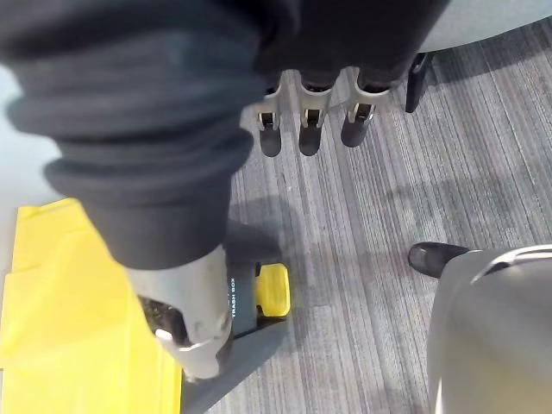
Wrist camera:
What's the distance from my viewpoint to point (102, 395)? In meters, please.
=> Its depth is about 0.256 meters.
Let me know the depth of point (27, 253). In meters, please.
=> Approximately 0.392 meters.
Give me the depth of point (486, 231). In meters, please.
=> About 0.503 meters from the camera.
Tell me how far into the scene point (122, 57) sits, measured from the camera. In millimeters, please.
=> I'd say 36 millimeters.
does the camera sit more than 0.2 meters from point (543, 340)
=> No
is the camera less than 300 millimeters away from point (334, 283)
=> No
